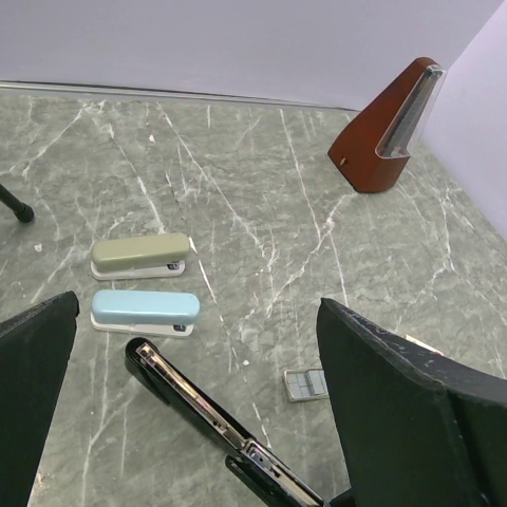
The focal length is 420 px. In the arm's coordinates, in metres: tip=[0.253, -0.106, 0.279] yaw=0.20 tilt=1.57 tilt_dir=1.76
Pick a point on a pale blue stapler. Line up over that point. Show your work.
Pale blue stapler: pixel (145, 310)
Going straight down, the gripper lands at: (109, 467)
Error right in the image ≈ 0.009 m
Error up in the image ≈ 0.130 m
Image right, in the arm's axes = (cos(yaw), sin(yaw)) = (cos(0.20), sin(0.20)) = (0.980, 0.199)
Image up, in the arm's axes = (-sin(yaw), cos(yaw)) = (-0.199, 0.980)
Move = error right · image right + error up · image up = 0.009 · (0.980, 0.199) + 0.130 · (-0.199, 0.980) = (-0.017, 0.129) m
New position = tip + move = (0.253, -0.106) + (-0.017, 0.129) = (0.236, 0.023) m
Distance to move = √((-0.017)² + 0.129²) = 0.130 m
Lined up before moving (within 0.02 m)? 0.130 ≥ 0.02, so no
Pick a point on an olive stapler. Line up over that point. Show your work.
Olive stapler: pixel (142, 255)
Going straight down, the gripper lands at: (109, 467)
Error right in the image ≈ -0.002 m
Error up in the image ≈ 0.194 m
Image right, in the arm's axes = (cos(yaw), sin(yaw)) = (cos(0.20), sin(0.20)) = (0.980, 0.199)
Image up, in the arm's axes = (-sin(yaw), cos(yaw)) = (-0.199, 0.980)
Move = error right · image right + error up · image up = -0.002 · (0.980, 0.199) + 0.194 · (-0.199, 0.980) = (-0.041, 0.190) m
New position = tip + move = (0.253, -0.106) + (-0.041, 0.190) = (0.212, 0.084) m
Distance to move = √((-0.041)² + 0.190²) = 0.194 m
Lined up before moving (within 0.02 m)? 0.194 ≥ 0.02, so no
